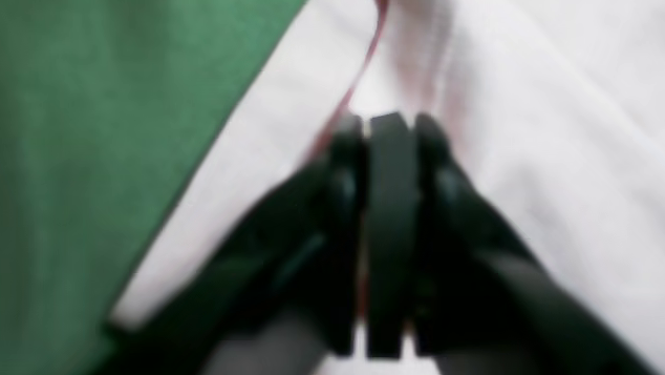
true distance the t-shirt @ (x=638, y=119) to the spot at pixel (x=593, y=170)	3.0 centimeters
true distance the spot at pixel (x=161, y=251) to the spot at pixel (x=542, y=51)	12.8 centimeters
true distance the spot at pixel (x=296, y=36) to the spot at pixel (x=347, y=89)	2.0 centimeters
